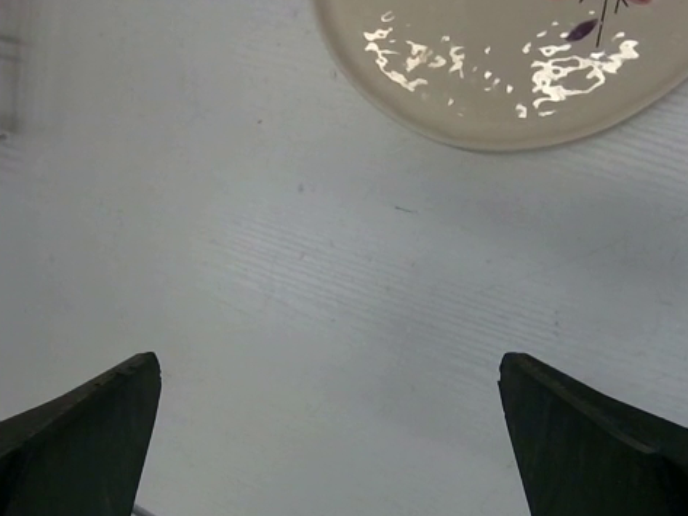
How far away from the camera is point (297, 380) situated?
0.34m

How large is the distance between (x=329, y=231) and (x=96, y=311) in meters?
0.20

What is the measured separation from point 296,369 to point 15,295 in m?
0.26

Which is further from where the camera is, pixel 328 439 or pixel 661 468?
pixel 328 439

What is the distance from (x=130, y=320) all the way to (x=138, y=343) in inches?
0.69

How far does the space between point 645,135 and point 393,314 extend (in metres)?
0.15

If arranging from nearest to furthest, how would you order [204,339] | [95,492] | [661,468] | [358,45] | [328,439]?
[661,468], [95,492], [358,45], [328,439], [204,339]

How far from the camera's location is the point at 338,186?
0.32 m

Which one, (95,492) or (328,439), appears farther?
(328,439)

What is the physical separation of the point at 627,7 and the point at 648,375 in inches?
6.46

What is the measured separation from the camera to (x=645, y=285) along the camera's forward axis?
26.1 cm

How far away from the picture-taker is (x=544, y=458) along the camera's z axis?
0.382ft

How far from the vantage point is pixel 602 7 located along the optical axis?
9.96 inches

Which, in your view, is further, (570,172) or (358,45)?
(358,45)

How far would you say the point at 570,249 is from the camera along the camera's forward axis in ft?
0.89

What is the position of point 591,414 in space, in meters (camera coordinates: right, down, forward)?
(0.042, 0.027, 0.097)

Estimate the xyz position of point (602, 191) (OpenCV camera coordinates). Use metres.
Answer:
(0.118, -0.030, 0.263)

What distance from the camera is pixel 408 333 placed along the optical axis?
31.2 centimetres

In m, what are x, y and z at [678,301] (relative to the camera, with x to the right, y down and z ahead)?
(0.150, 0.020, 0.256)

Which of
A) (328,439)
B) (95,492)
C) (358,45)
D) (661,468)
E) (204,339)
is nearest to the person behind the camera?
(661,468)

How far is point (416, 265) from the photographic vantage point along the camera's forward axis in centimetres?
30.5

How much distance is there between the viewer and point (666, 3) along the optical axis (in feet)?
0.80
